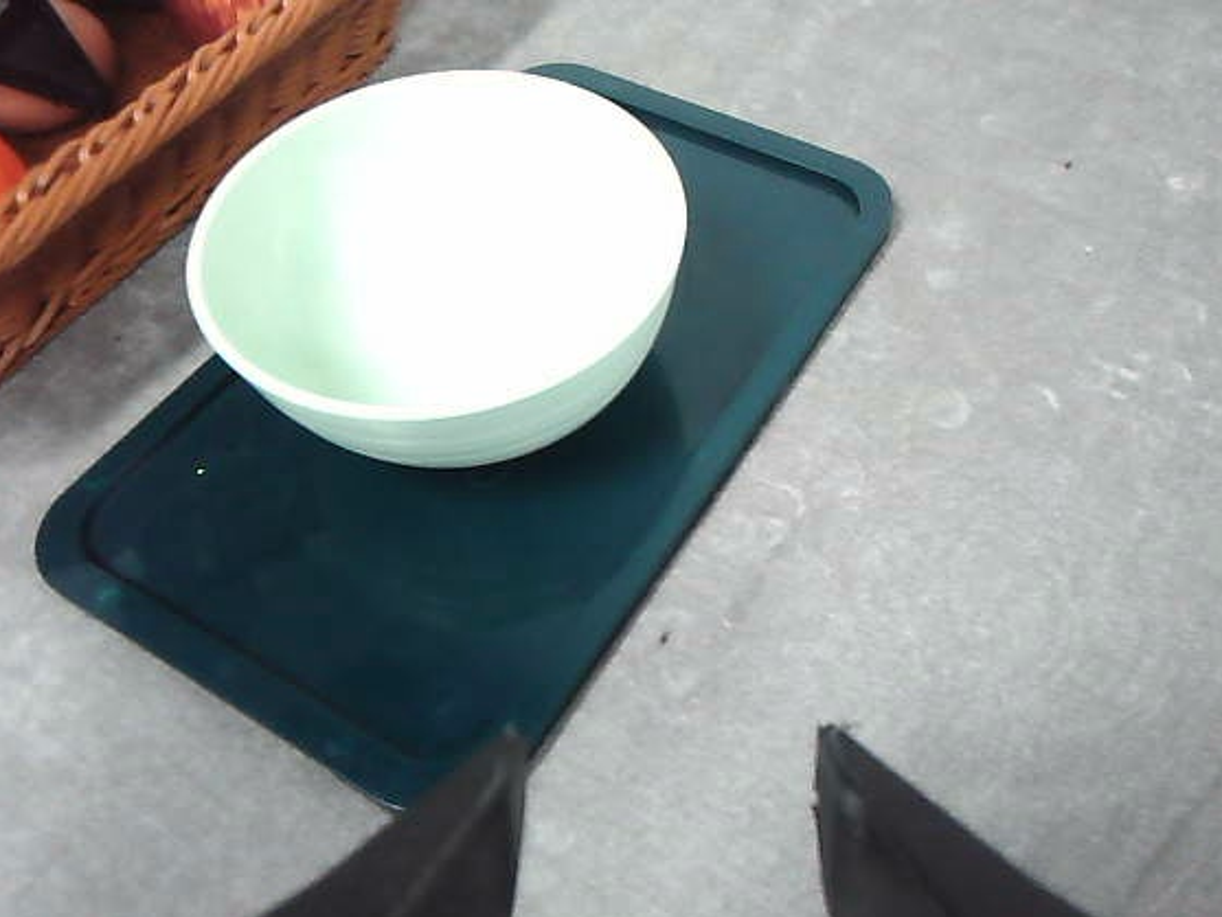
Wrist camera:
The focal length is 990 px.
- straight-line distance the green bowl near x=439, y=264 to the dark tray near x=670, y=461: 100 mm
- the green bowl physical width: 126 mm
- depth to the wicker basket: 300 mm
